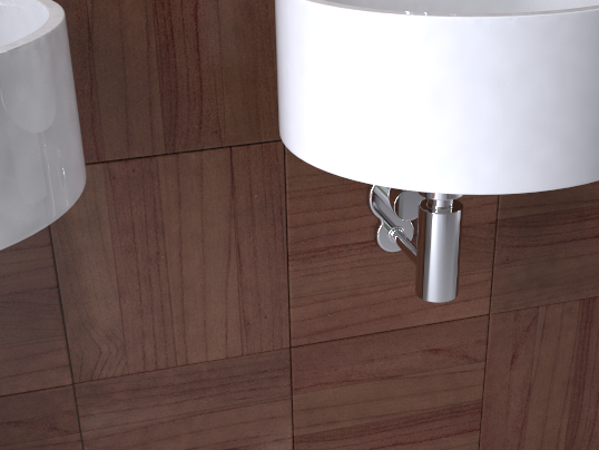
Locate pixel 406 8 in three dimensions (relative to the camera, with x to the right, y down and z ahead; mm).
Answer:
(127, -256, 1200)

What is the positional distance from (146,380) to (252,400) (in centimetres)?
17

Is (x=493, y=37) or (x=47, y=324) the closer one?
(x=493, y=37)

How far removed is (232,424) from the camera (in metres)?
1.46

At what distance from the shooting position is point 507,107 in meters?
0.91

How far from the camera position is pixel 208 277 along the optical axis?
1.35 m

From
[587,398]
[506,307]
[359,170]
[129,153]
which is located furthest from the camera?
[587,398]

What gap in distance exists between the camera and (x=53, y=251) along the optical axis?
1276 mm

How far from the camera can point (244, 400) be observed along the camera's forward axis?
1.45 metres

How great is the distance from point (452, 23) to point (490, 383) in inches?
32.3

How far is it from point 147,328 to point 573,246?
65 cm

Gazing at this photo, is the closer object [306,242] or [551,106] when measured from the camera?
[551,106]

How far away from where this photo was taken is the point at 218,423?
4.76 feet

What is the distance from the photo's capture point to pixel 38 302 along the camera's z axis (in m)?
1.29

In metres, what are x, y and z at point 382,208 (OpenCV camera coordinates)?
(0.11, -0.02, 1.38)

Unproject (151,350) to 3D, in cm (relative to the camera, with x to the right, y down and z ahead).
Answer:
(-21, 18, 137)

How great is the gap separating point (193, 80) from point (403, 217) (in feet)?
1.10

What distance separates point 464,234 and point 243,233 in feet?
1.09

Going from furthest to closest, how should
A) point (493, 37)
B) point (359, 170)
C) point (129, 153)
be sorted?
point (129, 153)
point (359, 170)
point (493, 37)

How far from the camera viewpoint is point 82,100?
121cm

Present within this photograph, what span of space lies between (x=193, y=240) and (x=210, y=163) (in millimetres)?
110

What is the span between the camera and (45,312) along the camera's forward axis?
4.28 feet

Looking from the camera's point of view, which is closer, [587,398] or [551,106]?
[551,106]
